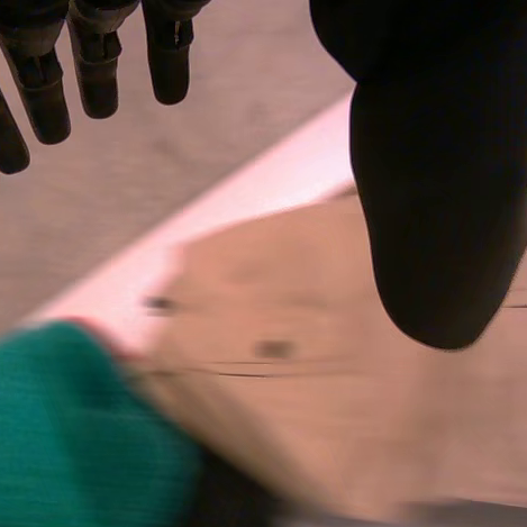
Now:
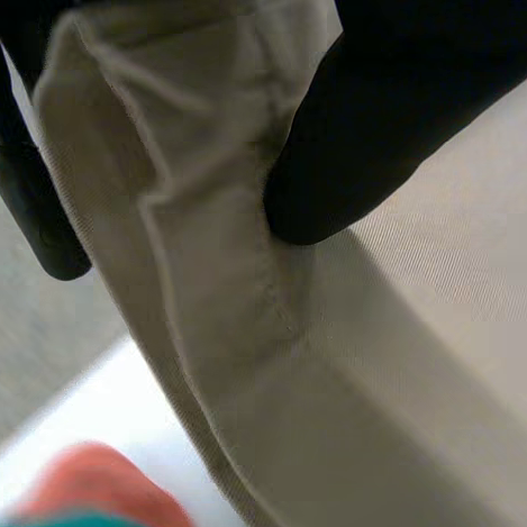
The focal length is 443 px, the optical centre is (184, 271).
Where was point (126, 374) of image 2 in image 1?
[116, 284]
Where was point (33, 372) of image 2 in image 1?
[30, 276]
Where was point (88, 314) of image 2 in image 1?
[84, 227]
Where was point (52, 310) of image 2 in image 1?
[51, 220]
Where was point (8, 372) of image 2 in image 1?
[7, 273]
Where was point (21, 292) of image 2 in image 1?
[24, 199]
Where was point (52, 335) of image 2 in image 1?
[50, 243]
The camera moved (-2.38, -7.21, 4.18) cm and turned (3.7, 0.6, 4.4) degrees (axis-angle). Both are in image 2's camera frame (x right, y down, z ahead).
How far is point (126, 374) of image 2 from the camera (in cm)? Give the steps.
Match in image 1: (116, 284)
Lens distortion: small
Without the rotation = (116, 284) rotated by (-3.7, -0.6, -4.4) degrees = (113, 318)
Shift in y = 318 - 374 = -56 px
Pixels from centre = 318 - 271 = 47 px
Depth = (focal length * move down - pixels from centre * move ahead) / shift = (443 * (-7.21) - 47 * 4.18) / (-56) = (-3194.03 - 196.46) / (-56) = -3390.49 / (-56) = 60.5 cm
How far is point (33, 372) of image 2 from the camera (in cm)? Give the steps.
Match in image 1: (30, 276)
Lens distortion: small
Without the rotation = (30, 276) rotated by (-3.7, -0.6, -4.4) degrees = (26, 317)
Shift in y = 317 - 372 = -55 px
Pixels from centre = 317 - 271 = 46 px
Depth = (focal length * move down - pixels from centre * move ahead) / shift = (443 * (-7.21) - 46 * 4.18) / (-55) = (-3194.03 - 192.28) / (-55) = -3386.31 / (-55) = 61.6 cm
